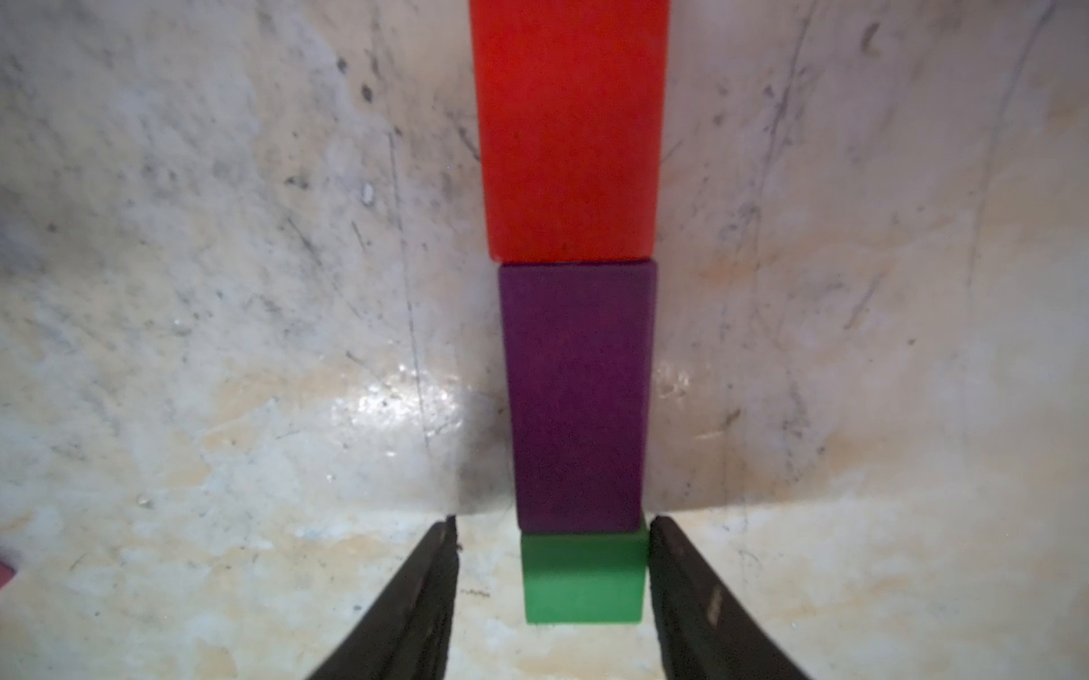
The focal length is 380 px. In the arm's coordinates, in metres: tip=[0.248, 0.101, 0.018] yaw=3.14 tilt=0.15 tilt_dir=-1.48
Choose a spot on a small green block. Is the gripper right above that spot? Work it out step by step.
Small green block: pixel (582, 578)
Spot straight below the gripper: (548, 553)
Error right in the picture ≈ 0.008 m
Error up in the picture ≈ -0.005 m
Picture right, in the arm's axes = (cos(yaw), sin(yaw)) = (cos(3.14), sin(3.14)) = (-1.000, 0.002)
Picture up, in the arm's axes = (-sin(yaw), cos(yaw)) = (-0.002, -1.000)
Move = error right × picture right + error up × picture up = 0.008 × (-1.000, 0.002) + (-0.005) × (-0.002, -1.000) = (-0.008, 0.005) m
Target = tip + move = (0.248, 0.101) + (-0.008, 0.005) = (0.240, 0.106) m
Length of the move = √((-0.008)² + 0.005²) = 0.009 m
Lined up (within 0.02 m)? 0.009 < 0.02, so yes
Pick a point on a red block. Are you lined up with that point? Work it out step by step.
Red block: pixel (569, 130)
Spot straight below the gripper: (548, 553)
Error right in the picture ≈ 0.003 m
Error up in the picture ≈ 0.088 m
Picture right, in the arm's axes = (cos(yaw), sin(yaw)) = (cos(3.14), sin(3.14)) = (-1.000, 0.002)
Picture up, in the arm's axes = (-sin(yaw), cos(yaw)) = (-0.002, -1.000)
Move = error right × picture right + error up × picture up = 0.003 × (-1.000, 0.002) + 0.088 × (-0.002, -1.000) = (-0.003, -0.088) m
Target = tip + move = (0.248, 0.101) + (-0.003, -0.088) = (0.245, 0.013) m
Length of the move = √((-0.003)² + (-0.088)²) = 0.088 m
Lined up (within 0.02 m)? 0.088 ≥ 0.02, so no
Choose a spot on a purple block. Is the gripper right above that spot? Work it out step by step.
Purple block: pixel (578, 393)
Spot straight below the gripper: (548, 553)
Error right in the picture ≈ 0.006 m
Error up in the picture ≈ 0.043 m
Picture right, in the arm's axes = (cos(yaw), sin(yaw)) = (cos(3.14), sin(3.14)) = (-1.000, 0.002)
Picture up, in the arm's axes = (-sin(yaw), cos(yaw)) = (-0.002, -1.000)
Move = error right × picture right + error up × picture up = 0.006 × (-1.000, 0.002) + 0.043 × (-0.002, -1.000) = (-0.006, -0.043) m
Target = tip + move = (0.248, 0.101) + (-0.006, -0.043) = (0.242, 0.058) m
Length of the move = √((-0.006)² + (-0.043)²) = 0.043 m
Lined up (within 0.02 m)? 0.043 ≥ 0.02, so no
